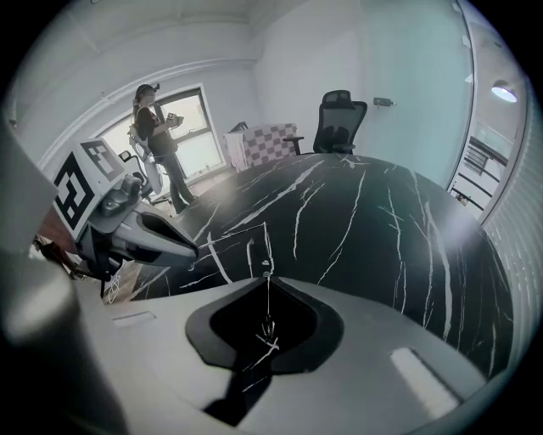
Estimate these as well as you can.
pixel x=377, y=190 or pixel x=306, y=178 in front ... pixel x=377, y=190
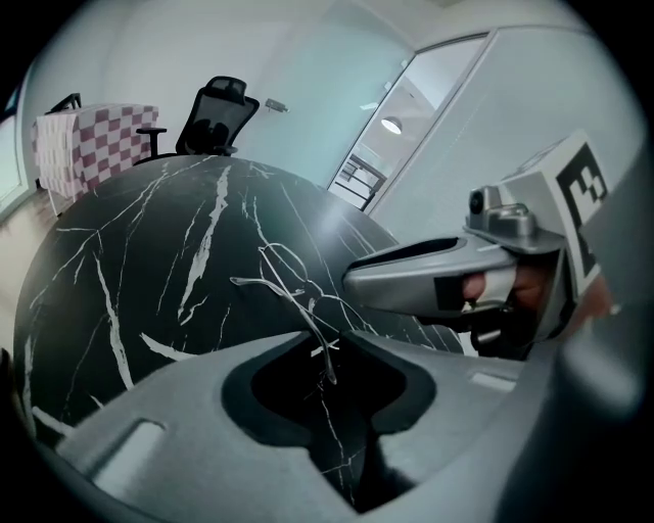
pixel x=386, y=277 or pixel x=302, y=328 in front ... pixel x=386, y=277
